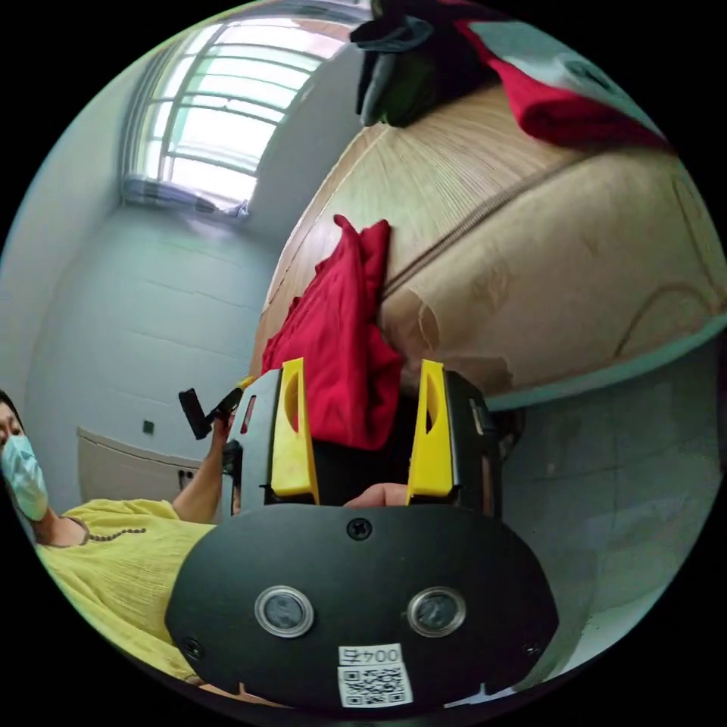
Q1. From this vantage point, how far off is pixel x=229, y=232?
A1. 200.0 cm

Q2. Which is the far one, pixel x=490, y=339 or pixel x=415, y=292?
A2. Pixel x=415, y=292

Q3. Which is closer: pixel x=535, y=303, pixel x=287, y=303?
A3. Pixel x=535, y=303

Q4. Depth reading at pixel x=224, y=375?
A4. 170.6 cm

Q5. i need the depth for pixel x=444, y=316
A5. 20.0 cm

